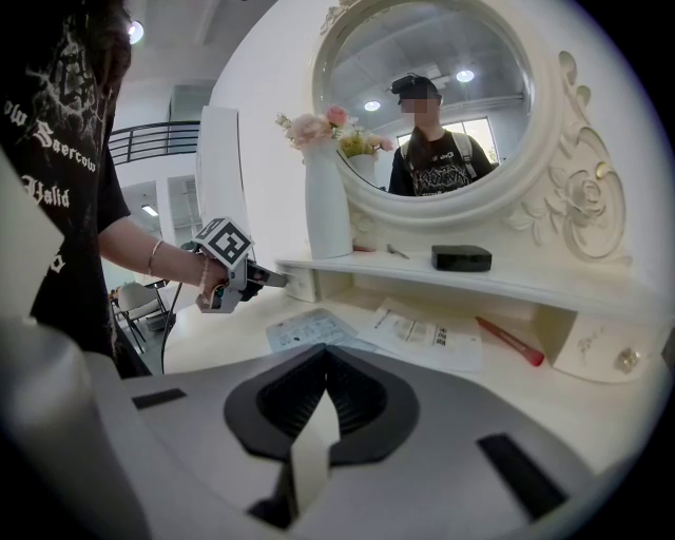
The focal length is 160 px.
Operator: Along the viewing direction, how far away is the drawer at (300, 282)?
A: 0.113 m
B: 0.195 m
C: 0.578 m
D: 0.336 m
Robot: D
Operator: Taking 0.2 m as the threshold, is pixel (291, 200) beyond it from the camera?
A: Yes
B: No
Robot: A
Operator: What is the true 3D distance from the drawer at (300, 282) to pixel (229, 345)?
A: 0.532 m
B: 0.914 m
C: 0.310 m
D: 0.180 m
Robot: D
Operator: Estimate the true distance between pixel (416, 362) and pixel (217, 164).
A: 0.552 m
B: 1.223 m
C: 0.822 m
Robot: B
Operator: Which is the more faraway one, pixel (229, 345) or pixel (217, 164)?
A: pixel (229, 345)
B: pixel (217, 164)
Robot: B
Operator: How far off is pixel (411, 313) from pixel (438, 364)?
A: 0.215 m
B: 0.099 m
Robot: B
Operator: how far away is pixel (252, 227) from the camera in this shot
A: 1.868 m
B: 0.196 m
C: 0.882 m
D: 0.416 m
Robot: C
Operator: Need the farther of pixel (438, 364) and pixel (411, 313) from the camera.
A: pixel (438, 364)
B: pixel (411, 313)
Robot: B
